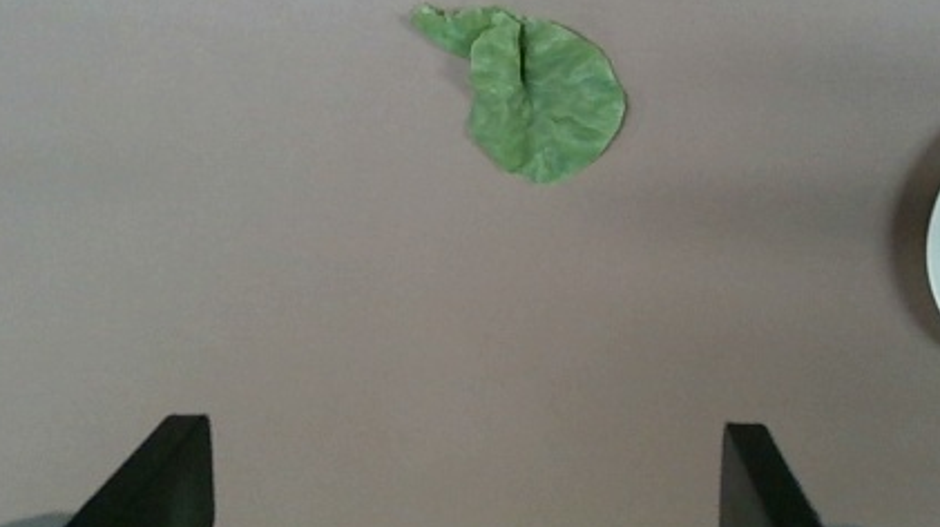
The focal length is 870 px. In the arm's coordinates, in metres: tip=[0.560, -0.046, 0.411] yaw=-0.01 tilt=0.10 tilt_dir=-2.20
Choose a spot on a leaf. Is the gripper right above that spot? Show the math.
Leaf: at (548, 97)
Where the gripper would land: (543, 129)
Gap right in the image ~ 0.004 m
Gap up in the image ~ 0.021 m
Image right, in the arm's axes = (cos(yaw), sin(yaw)) = (cos(-0.01), sin(-0.01)) = (1.000, -0.010)
Image up, in the arm's axes = (-sin(yaw), cos(yaw)) = (0.010, 1.000)
Move = gap right * image right + gap up * image up = 0.004 * (1.000, -0.010) + 0.021 * (0.010, 1.000) = (0.004, 0.021) m
New position = tip + move = (0.560, -0.046) + (0.004, 0.021) = (0.564, -0.025) m
Length of the move = sqrt(0.004**2 + 0.021**2) = 0.021 m
Lined up (within 0.02 m)? 0.021 >= 0.02, so no
